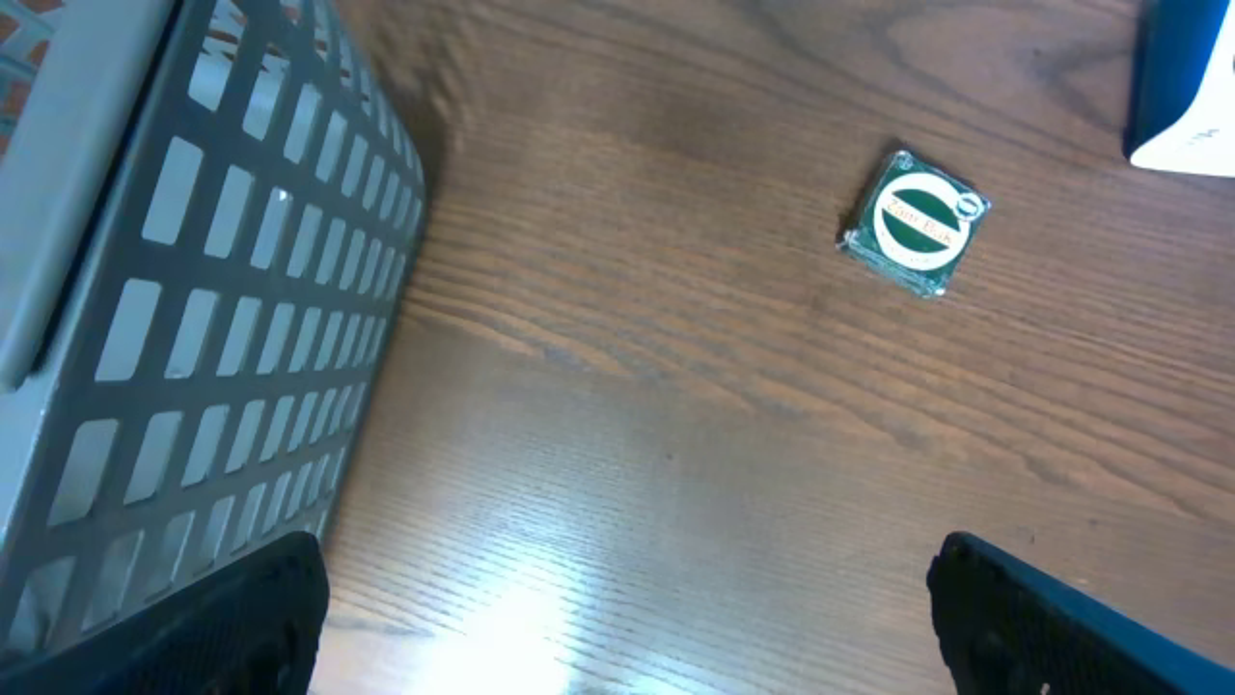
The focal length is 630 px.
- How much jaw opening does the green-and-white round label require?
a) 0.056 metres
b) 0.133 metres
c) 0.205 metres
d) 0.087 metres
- a
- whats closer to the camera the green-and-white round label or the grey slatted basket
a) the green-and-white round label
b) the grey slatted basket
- b
